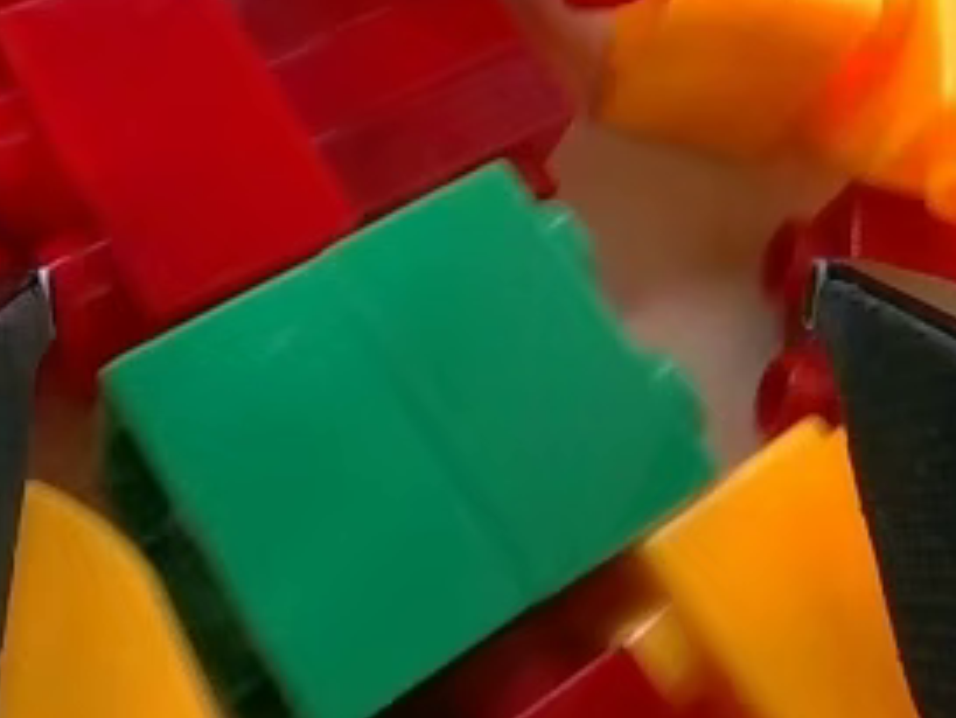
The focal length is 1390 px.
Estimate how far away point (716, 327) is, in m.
0.144
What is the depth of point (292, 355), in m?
0.105
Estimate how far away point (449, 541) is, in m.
0.101
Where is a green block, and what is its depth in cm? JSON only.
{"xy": [397, 443], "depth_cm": 10.4}
